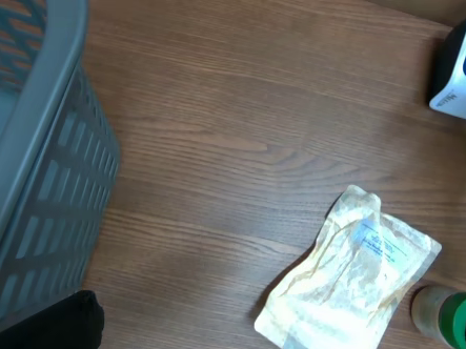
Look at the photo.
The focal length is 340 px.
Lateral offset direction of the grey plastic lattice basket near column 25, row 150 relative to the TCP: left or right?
Left
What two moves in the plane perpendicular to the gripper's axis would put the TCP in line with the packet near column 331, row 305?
7.6 centimetres to the right / 23.5 centimetres down
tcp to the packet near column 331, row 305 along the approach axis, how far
24.0 centimetres
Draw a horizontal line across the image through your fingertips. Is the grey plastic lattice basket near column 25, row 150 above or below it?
Above
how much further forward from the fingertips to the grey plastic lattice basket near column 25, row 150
8.1 centimetres
